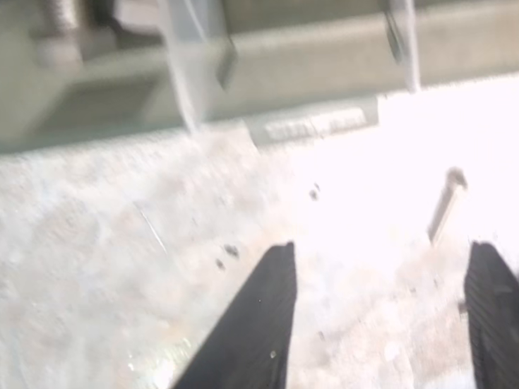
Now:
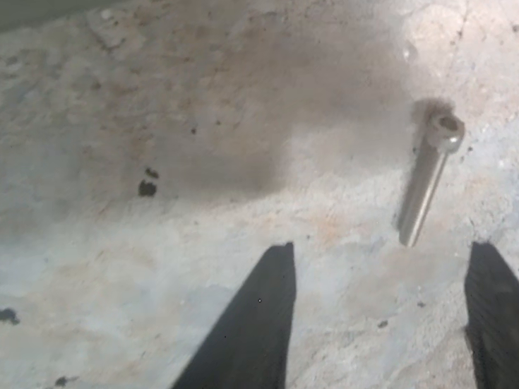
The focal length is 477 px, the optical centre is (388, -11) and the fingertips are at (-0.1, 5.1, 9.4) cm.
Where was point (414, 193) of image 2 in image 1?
[438, 215]
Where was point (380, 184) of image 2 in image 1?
[422, 210]
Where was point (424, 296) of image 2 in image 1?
[437, 278]
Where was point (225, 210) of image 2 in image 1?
[346, 213]
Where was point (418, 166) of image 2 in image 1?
[442, 201]
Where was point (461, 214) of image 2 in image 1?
[462, 234]
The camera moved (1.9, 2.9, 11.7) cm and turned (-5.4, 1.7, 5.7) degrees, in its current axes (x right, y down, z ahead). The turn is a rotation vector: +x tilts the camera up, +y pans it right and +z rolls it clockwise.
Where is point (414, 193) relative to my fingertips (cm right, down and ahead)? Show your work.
In image 1: (438, 215)
Lens distortion: small, but non-square pixels can throw off triangulation
Estimated depth ≈ 11.4 cm
Right of the camera ≈ 0.6 cm
Down from the camera ≈ 4.6 cm
Offset = (right, down, depth) - fingertips = (0.6, 4.6, 11.4) - (-0.1, 5.1, 9.4) = (0.7, -0.5, 2.0) cm
Between the fingers? no
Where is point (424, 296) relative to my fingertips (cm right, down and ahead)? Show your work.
In image 1: (437, 278)
Lens distortion: small, but non-square pixels can throw off triangulation
Estimated depth ≈ 13.1 cm
Right of the camera ≈ 1.0 cm
Down from the camera ≈ 7.9 cm
Offset = (right, down, depth) - fingertips = (1.0, 7.9, 13.1) - (-0.1, 5.1, 9.4) = (1.1, 2.8, 3.7) cm
Between the fingers? no
